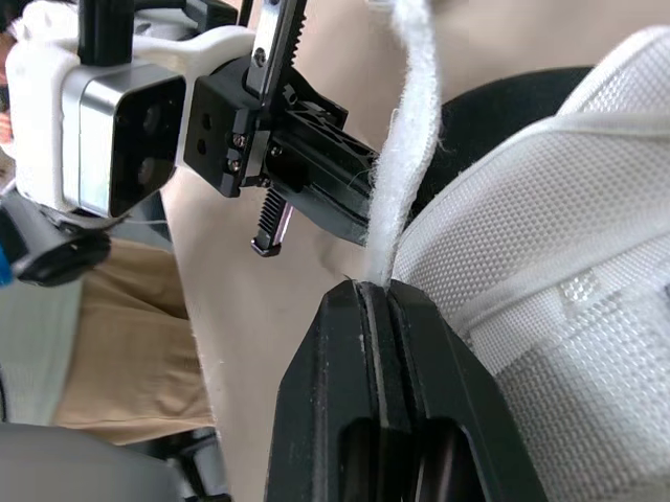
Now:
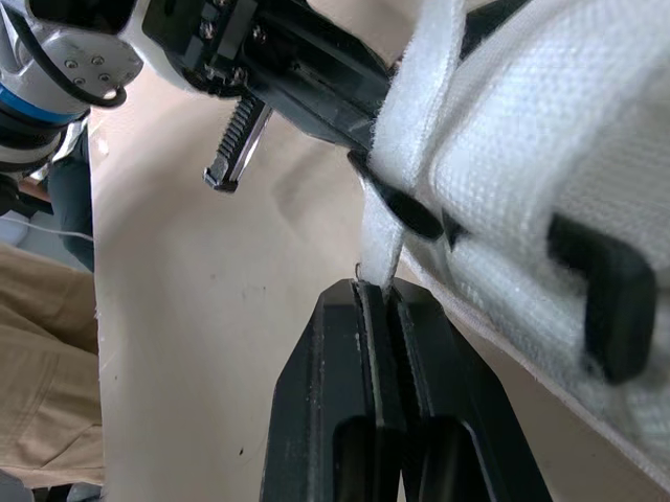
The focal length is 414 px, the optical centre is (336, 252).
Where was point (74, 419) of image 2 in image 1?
[194, 378]
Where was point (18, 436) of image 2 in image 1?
[156, 394]
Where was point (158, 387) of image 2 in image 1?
[251, 401]
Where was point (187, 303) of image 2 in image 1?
[262, 332]
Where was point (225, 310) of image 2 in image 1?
[291, 342]
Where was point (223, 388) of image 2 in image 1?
hidden
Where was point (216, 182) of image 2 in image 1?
[263, 250]
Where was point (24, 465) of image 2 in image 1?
[164, 416]
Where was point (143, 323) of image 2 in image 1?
[231, 344]
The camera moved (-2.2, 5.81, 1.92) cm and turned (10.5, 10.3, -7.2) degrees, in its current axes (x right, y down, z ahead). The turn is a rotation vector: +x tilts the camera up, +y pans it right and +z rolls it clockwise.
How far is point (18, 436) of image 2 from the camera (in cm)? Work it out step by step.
In image 1: (156, 394)
Lens distortion: small
With the camera's turn undone = (156, 394) rotated by (-10.5, -10.3, 7.2) degrees = (11, 473)
Disparity in y = 473 − 436 = 37 px
Pixels from centre = 473 − 252 = 221 px
Depth = (focal length × move down − pixels from centre × move ahead) ÷ disparity = (414 × 5.81 − 221 × 1.92) ÷ 37 = (2405.34 − 424.32) ÷ 37 = 1981.02 ÷ 37 = 53.5 cm
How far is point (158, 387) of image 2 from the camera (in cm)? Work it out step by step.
In image 1: (251, 401)
Lens distortion: small
With the camera's turn undone = (251, 401) rotated by (-10.5, -10.3, 7.2) degrees = (131, 488)
Disparity in y = 488 − 387 = 101 px
Pixels from centre = 488 − 252 = 236 px
Depth = (focal length × move down − pixels from centre × move ahead) ÷ disparity = (414 × 5.81 − 236 × 1.92) ÷ 101 = (2405.34 − 453.12) ÷ 101 = 1952.22 ÷ 101 = 19.3 cm
